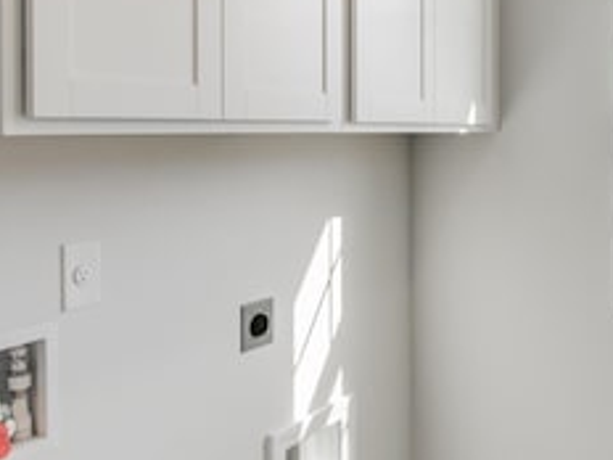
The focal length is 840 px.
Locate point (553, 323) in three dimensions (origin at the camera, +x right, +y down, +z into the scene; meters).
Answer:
(0.76, 0.28, 2.54)

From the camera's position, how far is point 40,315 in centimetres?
171

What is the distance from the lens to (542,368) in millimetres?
2580

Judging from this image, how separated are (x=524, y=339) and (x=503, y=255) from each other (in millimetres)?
269

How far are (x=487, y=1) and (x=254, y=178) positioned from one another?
92 cm

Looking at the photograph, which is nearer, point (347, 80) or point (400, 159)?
point (347, 80)

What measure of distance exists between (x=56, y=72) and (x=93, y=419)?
2.67 feet

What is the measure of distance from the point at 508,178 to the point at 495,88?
0.28 meters

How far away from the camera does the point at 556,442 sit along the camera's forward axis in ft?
8.45

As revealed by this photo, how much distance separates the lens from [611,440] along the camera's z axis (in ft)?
8.09

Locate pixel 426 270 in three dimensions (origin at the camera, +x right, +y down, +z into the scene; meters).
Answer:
(0.41, 0.13, 2.79)

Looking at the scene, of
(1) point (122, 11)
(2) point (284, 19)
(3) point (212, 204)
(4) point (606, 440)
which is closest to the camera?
(1) point (122, 11)

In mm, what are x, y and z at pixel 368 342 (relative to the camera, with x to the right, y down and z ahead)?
(203, 342, 2659)

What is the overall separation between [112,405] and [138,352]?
4.6 inches

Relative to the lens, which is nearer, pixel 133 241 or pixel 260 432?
pixel 133 241

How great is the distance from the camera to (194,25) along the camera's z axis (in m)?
1.51

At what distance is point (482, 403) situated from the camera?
107 inches

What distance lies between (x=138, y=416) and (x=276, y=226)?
59cm

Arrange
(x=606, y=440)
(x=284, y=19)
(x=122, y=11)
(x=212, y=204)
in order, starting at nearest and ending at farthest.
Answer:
(x=122, y=11) < (x=284, y=19) < (x=212, y=204) < (x=606, y=440)

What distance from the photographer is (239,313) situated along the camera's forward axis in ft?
7.06

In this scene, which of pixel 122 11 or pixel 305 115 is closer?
pixel 122 11

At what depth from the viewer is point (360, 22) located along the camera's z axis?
1.93 m

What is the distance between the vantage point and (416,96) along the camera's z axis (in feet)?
7.05
